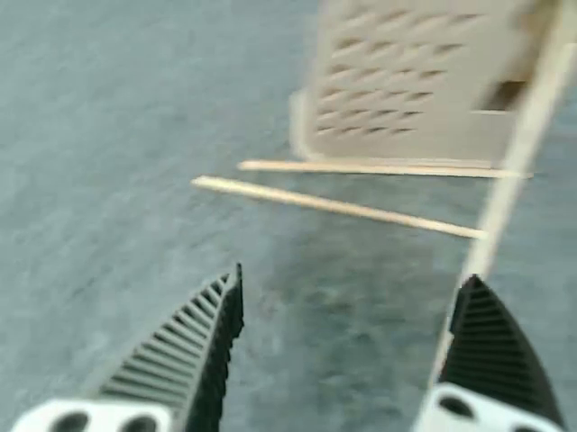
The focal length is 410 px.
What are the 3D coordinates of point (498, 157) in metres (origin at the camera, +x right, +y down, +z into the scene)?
(0.126, -0.037, 0.245)

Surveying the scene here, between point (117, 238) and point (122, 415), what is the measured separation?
171 millimetres

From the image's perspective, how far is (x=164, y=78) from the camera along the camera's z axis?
27.1 centimetres

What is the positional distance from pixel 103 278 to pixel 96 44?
0.170 metres

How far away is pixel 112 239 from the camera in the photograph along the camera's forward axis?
0.744ft

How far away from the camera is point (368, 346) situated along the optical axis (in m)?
0.204

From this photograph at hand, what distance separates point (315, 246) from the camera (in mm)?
224

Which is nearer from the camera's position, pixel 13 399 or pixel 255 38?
pixel 13 399

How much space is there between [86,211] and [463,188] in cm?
21.9

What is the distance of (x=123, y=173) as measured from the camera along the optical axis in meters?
0.243

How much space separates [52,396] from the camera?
0.195 metres

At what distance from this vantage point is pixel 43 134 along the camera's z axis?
253mm

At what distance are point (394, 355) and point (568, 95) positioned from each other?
205 mm

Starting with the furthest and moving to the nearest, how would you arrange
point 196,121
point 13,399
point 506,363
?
point 196,121
point 13,399
point 506,363

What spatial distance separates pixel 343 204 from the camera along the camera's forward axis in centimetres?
23.4

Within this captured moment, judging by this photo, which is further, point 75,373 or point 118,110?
point 118,110

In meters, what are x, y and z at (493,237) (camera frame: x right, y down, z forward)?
(0.114, 0.010, 0.226)

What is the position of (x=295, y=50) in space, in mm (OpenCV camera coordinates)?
(5, -117, 282)

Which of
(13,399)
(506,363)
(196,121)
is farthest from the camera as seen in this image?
(196,121)

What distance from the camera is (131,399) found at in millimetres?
79

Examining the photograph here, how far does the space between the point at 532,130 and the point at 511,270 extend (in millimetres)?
92

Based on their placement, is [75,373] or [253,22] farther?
[253,22]

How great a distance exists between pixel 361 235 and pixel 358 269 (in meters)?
0.020
